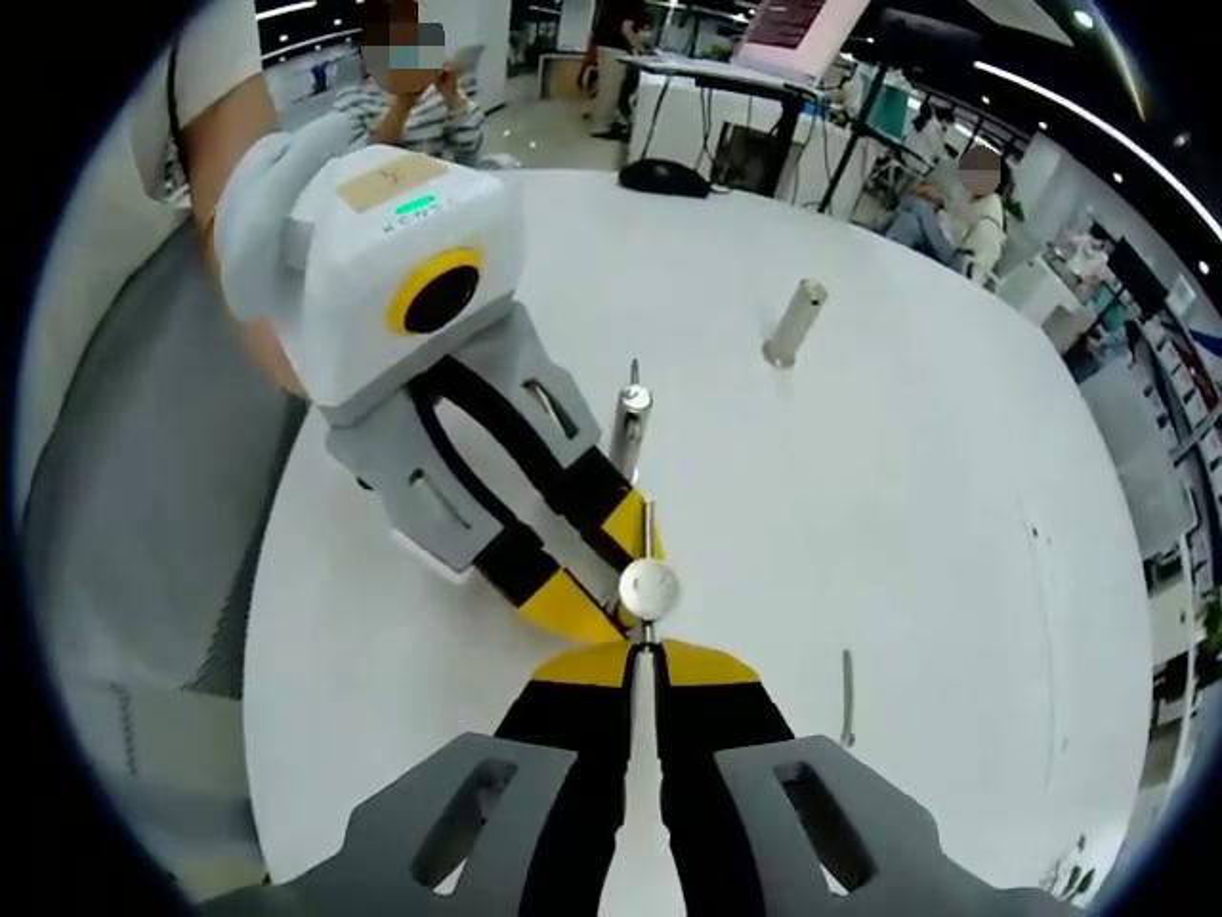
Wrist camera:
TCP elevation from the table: 43 millimeters
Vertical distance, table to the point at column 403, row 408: 84 millimeters
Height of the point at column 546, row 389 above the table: 70 millimeters
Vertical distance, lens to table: 181 millimeters
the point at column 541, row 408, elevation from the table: 68 millimeters
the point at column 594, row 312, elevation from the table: 0 millimeters
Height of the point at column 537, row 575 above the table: 53 millimeters
